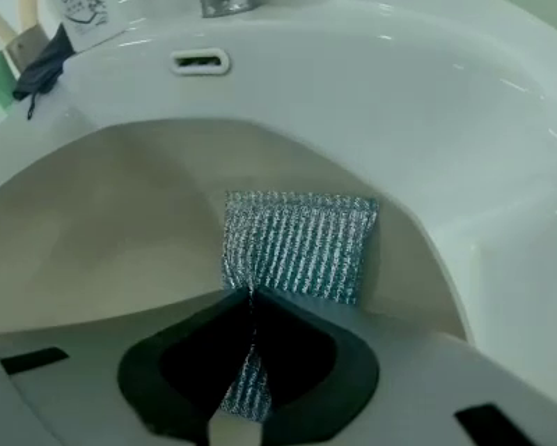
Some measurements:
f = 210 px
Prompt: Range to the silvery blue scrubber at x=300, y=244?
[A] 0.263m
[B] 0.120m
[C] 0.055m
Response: B

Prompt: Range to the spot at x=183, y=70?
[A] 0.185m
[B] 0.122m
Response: B

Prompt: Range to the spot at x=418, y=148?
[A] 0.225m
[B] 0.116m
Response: B

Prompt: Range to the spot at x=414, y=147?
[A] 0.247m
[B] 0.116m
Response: B

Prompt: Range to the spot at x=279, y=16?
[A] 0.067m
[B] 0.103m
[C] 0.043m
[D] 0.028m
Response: B

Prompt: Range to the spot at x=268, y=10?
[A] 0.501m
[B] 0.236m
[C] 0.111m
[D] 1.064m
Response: C

